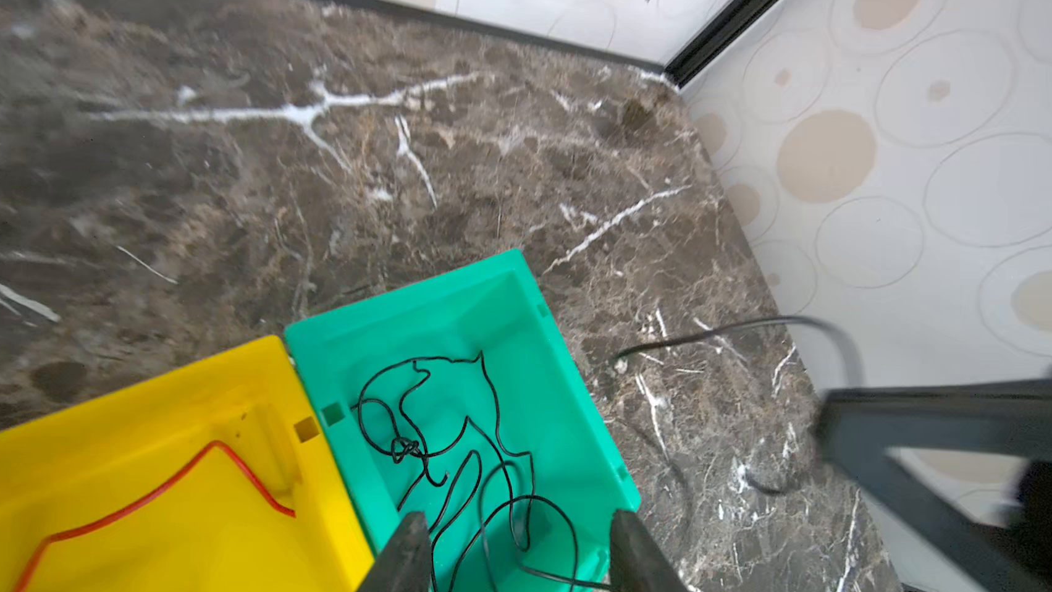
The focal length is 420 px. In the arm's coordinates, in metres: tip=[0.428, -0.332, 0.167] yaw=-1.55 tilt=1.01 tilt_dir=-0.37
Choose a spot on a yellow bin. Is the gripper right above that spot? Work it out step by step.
Yellow bin: at (181, 573)
Going straight down, the gripper lands at: (359, 522)
Offset right in the image ≈ -0.069 m
Offset up in the image ≈ -0.016 m
Image right, in the arm's axes = (cos(yaw), sin(yaw)) = (cos(-1.55), sin(-1.55)) = (0.021, -1.000)
Image up, in the arm's axes = (-sin(yaw), cos(yaw)) = (1.000, 0.021)
Move = offset right * image right + offset up * image up = -0.069 * (0.021, -1.000) + (-0.016) * (1.000, 0.021) = (-0.017, 0.069) m
Target = tip + move = (0.428, -0.332) + (-0.017, 0.069) = (0.411, -0.263) m
Length of the move = sqrt((-0.017)^2 + 0.069^2) = 0.071 m
Lined up (within 0.02 m)? 0.071 >= 0.02, so no
